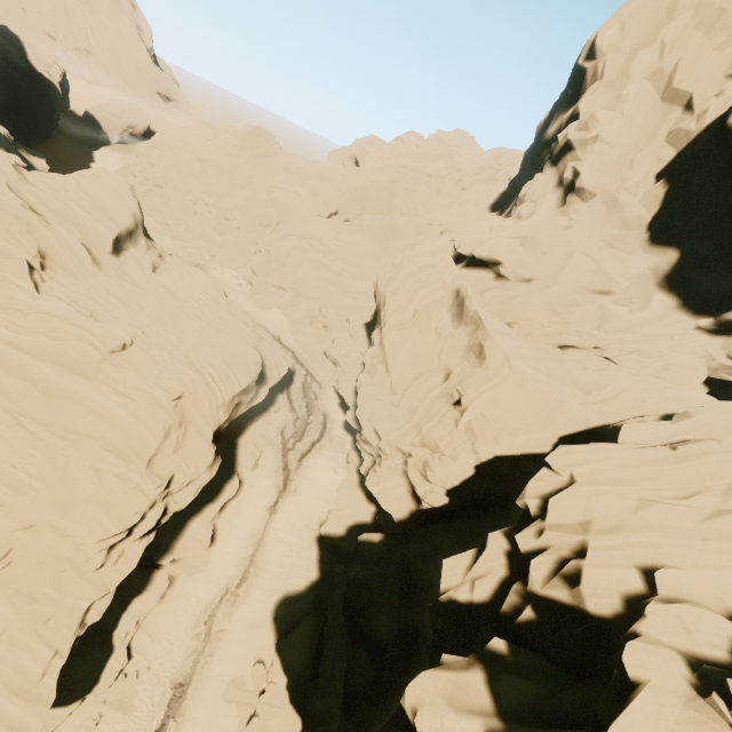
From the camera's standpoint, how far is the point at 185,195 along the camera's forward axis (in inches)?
1992

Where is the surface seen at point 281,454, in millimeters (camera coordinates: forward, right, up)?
(30562, -7020, -7402)

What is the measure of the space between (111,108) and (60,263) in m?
66.7

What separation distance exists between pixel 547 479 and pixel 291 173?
53613 millimetres

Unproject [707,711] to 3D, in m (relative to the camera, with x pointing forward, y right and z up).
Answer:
(5.06, 4.72, -4.79)

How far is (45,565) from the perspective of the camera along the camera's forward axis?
15.6 m

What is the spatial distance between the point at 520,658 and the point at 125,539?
18134 millimetres

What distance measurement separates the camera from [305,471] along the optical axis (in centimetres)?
3030

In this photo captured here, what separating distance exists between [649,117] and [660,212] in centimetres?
466

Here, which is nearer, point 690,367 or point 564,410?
point 564,410

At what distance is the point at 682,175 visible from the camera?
59.3 ft

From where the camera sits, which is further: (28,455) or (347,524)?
(347,524)

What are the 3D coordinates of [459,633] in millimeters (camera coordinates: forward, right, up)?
(9320, 2374, -6801)

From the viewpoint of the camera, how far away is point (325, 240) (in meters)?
43.4

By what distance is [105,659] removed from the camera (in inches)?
744

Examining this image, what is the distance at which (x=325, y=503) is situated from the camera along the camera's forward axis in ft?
95.2

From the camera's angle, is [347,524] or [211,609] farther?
[347,524]

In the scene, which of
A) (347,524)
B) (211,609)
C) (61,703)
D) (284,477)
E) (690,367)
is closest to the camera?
(61,703)

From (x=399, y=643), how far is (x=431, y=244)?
23811mm

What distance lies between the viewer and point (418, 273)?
2497 cm

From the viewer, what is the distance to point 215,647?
2159cm

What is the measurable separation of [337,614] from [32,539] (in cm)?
1605

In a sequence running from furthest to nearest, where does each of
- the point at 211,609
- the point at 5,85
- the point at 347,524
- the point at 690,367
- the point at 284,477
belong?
the point at 5,85
the point at 284,477
the point at 347,524
the point at 211,609
the point at 690,367
